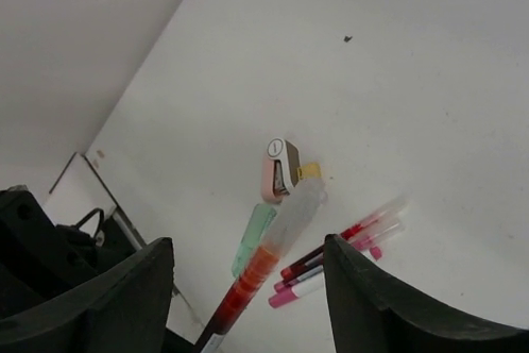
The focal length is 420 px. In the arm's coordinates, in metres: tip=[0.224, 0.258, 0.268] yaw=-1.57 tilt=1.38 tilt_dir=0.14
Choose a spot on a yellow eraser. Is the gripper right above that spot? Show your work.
Yellow eraser: at (309, 170)
Spot straight below the gripper: (257, 248)
Offset right in the image ≈ -0.094 m (as if seen from straight overhead; perspective puts the point's pixel right of the landing spot)
Offset up in the image ≈ 0.160 m
Image right, in the arm's axes = (cos(yaw), sin(yaw)) = (cos(-1.57), sin(-1.57)) = (0.001, -1.000)
Image up, in the arm's axes = (-sin(yaw), cos(yaw)) = (1.000, 0.001)
Move = offset right · image right + offset up · image up = -0.094 · (0.001, -1.000) + 0.160 · (1.000, 0.001) = (0.160, 0.094) m
Target = tip + move = (0.224, 0.258) + (0.160, 0.094) = (0.384, 0.352) m
Length of the move = √(0.160² + 0.094²) = 0.186 m
Lined up (within 0.02 m)? 0.186 ≥ 0.02, so no
